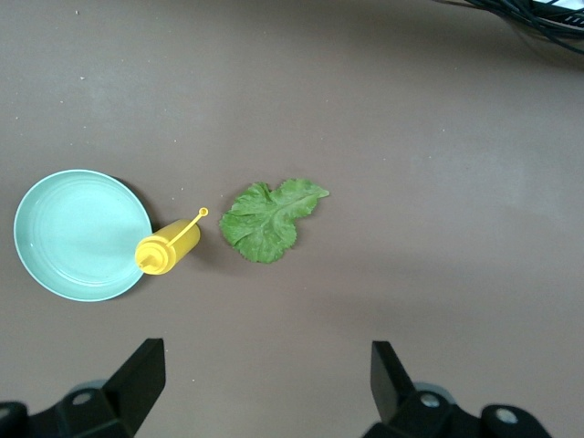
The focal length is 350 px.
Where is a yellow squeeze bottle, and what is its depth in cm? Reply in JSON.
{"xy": [159, 251], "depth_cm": 39.7}
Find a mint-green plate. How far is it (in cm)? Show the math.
Position in the image: (82, 224)
Edges: (66, 298), (95, 171)
Apparent span = sqrt((95 - 66)^2 + (298 - 171)^2) = 130 px
Real span: about 19.8 cm
Distance from the camera = focal length * real span / apparent span = 350 * 19.8 / 130 = 53.3 cm
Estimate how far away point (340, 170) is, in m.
0.547
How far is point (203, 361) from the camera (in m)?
0.581
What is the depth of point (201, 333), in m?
0.574
